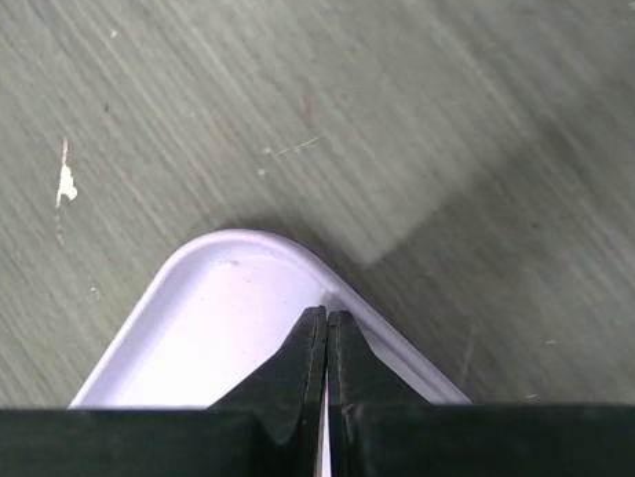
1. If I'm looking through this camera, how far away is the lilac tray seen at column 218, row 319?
17.1 cm
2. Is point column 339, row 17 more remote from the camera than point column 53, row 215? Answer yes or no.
No
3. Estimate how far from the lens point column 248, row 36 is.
15.4 cm
